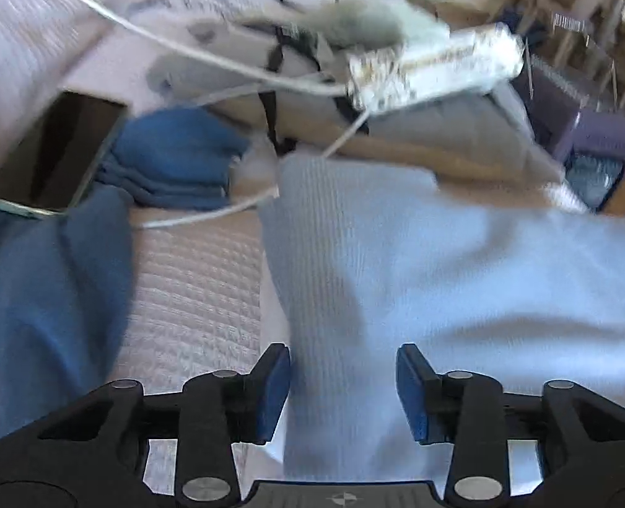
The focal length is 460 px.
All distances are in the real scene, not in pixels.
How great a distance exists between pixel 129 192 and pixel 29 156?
0.292 feet

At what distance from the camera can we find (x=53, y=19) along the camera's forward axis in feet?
1.167

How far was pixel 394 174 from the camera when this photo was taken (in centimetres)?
23.8

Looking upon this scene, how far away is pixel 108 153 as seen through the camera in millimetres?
334

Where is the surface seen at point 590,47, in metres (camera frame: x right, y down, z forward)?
(1.486, -1.120, 1.996)

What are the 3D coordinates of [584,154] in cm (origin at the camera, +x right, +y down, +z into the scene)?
(48.7, -17.9, 71.8)

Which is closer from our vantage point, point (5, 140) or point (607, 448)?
point (607, 448)

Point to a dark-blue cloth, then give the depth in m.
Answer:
(40, 282), 0.195 m

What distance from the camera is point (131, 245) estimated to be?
0.877 ft

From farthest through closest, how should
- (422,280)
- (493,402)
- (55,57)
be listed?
1. (55,57)
2. (422,280)
3. (493,402)

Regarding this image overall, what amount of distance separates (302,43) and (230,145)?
0.147 meters

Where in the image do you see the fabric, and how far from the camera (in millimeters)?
(479, 277), 226 millimeters

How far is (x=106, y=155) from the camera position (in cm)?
32.8

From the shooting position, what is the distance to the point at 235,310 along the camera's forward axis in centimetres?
27.5

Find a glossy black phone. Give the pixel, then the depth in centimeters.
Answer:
(51, 153), 30.6 centimeters

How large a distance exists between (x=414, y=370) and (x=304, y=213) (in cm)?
11.1

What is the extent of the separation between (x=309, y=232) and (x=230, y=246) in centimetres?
12.0

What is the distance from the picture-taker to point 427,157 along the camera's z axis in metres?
0.390

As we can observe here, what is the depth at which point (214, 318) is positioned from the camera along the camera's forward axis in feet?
0.880

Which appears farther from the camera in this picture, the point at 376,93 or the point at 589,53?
the point at 589,53
